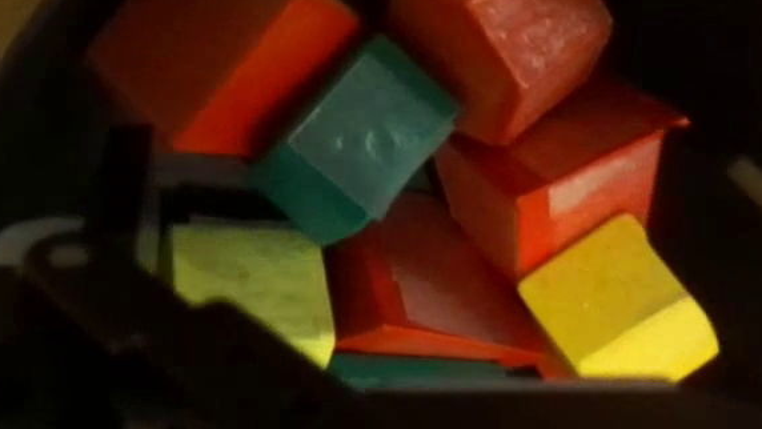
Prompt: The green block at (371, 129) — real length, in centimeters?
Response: Probably 3.8 centimeters.

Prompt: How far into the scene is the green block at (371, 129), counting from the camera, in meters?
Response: 0.185 meters.

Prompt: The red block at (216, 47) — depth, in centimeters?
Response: Estimated at 17.3 centimeters.

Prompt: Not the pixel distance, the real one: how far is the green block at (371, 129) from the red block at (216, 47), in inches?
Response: approx 1.4 inches

